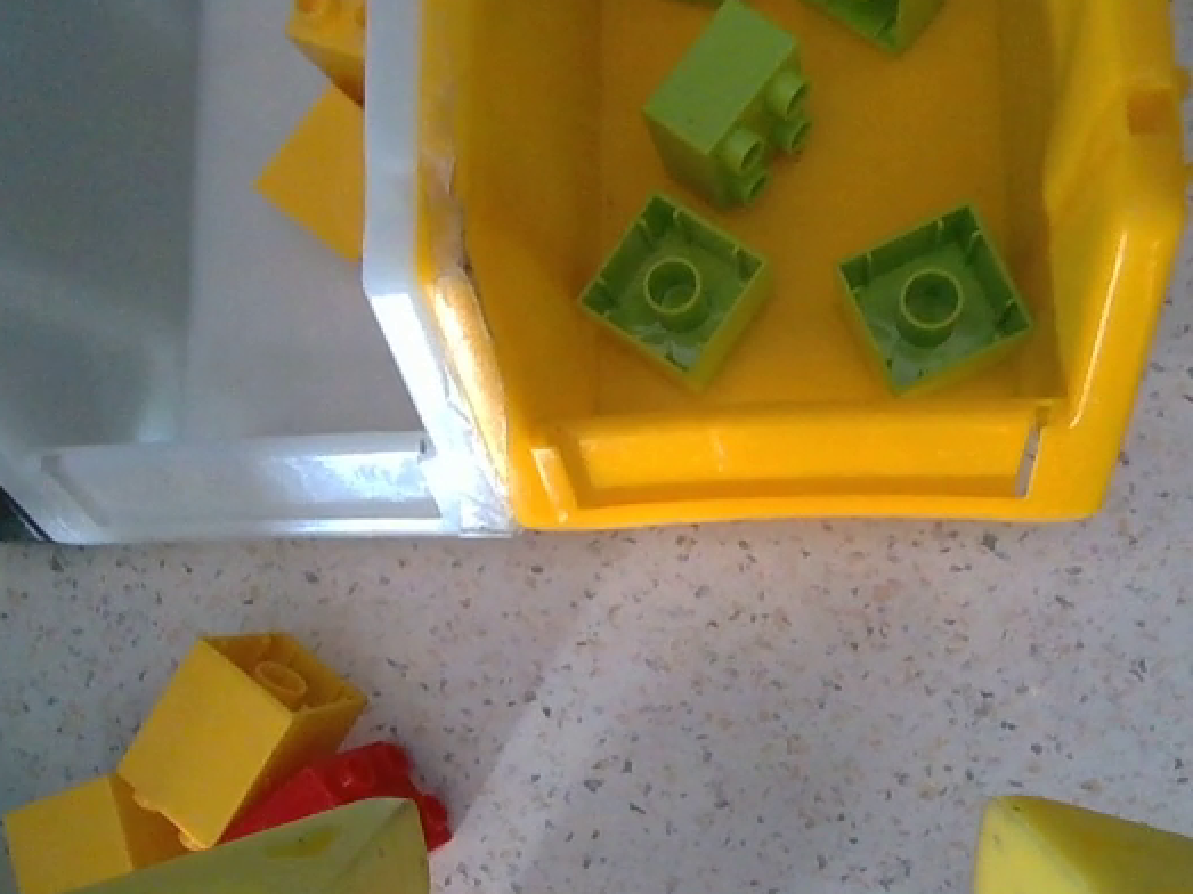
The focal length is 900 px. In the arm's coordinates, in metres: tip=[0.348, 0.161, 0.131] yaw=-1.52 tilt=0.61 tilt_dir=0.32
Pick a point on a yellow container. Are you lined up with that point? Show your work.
Yellow container: at (797, 468)
Going straight down, the gripper lands at: (792, 724)
Offset right in the image ~ 0.006 m
Offset up in the image ~ 0.055 m
Image right, in the arm's axes = (cos(yaw), sin(yaw)) = (cos(-1.52), sin(-1.52)) = (0.051, -0.999)
Image up, in the arm's axes = (-sin(yaw), cos(yaw)) = (0.999, 0.051)
Move = offset right * image right + offset up * image up = 0.006 * (0.051, -0.999) + 0.055 * (0.999, 0.051) = (0.055, -0.003) m
Target = tip + move = (0.348, 0.161) + (0.055, -0.003) = (0.403, 0.158) m
Distance to move = sqrt(0.055**2 + (-0.003)**2) = 0.055 m
Lined up (within 0.02 m)? 0.055 >= 0.02, so no
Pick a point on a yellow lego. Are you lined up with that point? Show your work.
Yellow lego: at (240, 730)
Going straight down, the gripper lands at: (792, 724)
Offset right in the image ~ -0.123 m
Offset up in the image ~ 0.000 m
Image right, in the arm's axes = (cos(yaw), sin(yaw)) = (cos(-1.52), sin(-1.52)) = (0.051, -0.999)
Image up, in the arm's axes = (-sin(yaw), cos(yaw)) = (0.999, 0.051)
Move = offset right * image right + offset up * image up = -0.123 * (0.051, -0.999) + 0.000 * (0.999, 0.051) = (-0.006, 0.123) m
Target = tip + move = (0.348, 0.161) + (-0.006, 0.123) = (0.342, 0.284) m
Distance to move = sqrt((-0.006)**2 + 0.123**2) = 0.123 m
Lined up (within 0.02 m)? 0.123 >= 0.02, so no
